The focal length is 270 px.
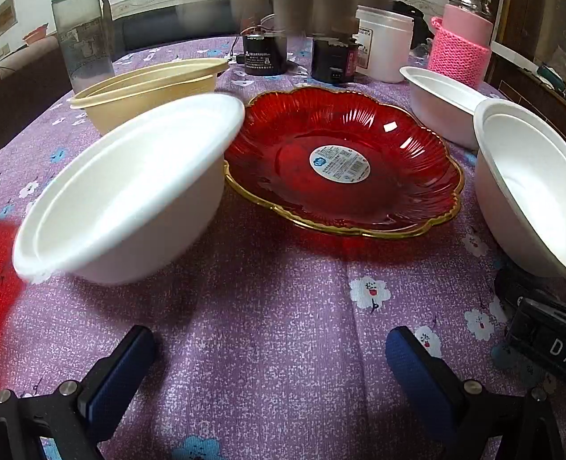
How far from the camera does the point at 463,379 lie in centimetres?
9.6

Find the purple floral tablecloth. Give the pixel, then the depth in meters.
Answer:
(272, 285), 0.128 meters

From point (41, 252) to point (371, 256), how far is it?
0.566 feet

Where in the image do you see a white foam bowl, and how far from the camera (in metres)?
(124,189), 0.146 metres

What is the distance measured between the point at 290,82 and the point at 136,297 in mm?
290

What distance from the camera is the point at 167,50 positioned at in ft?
1.460

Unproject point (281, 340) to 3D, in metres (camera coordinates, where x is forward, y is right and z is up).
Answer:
(0.111, 0.000, -0.047)

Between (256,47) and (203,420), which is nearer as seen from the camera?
(203,420)

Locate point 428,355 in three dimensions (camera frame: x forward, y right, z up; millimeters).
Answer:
(80, 52, -43)

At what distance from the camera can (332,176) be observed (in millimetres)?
181

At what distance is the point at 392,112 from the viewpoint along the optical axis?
0.202 metres

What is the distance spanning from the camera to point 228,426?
0.276 feet

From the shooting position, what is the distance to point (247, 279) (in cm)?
12.9

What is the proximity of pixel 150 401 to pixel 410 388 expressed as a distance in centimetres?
10.3

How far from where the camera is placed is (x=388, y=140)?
200mm

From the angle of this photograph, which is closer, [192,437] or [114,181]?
[192,437]

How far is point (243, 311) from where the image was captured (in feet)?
0.387

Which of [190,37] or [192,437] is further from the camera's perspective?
[190,37]

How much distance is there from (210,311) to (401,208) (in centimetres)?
12.5
